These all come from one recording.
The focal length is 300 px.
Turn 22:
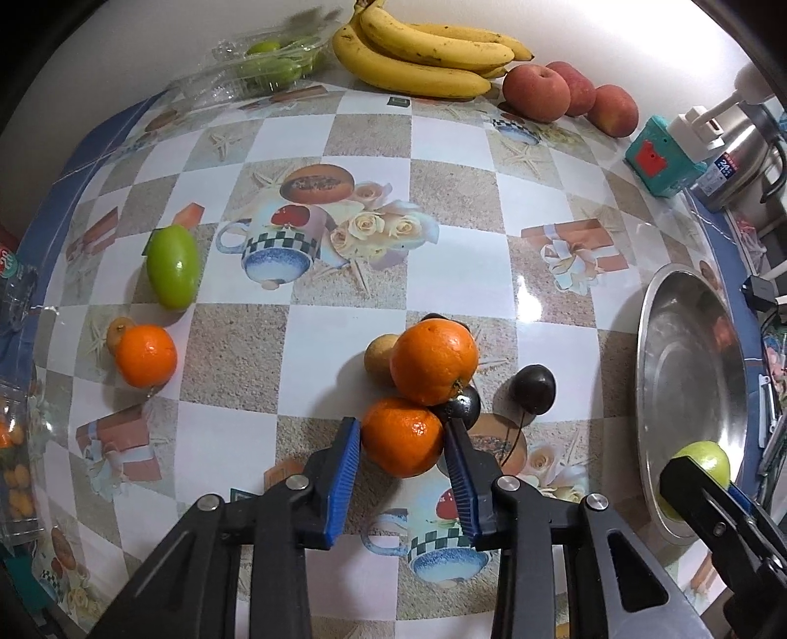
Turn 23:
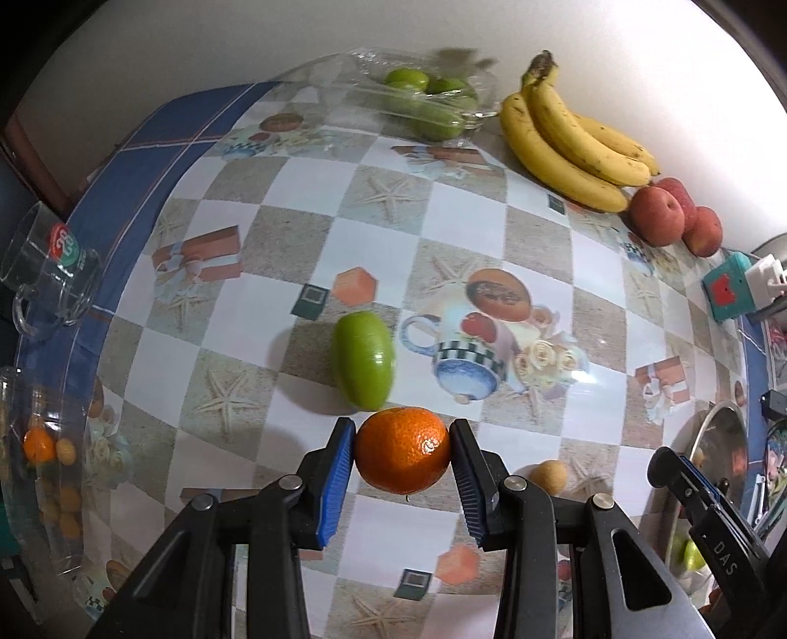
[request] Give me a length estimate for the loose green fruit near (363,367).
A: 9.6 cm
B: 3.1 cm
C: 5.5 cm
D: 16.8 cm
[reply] C
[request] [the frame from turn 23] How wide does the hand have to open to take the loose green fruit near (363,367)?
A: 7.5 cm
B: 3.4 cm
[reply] B
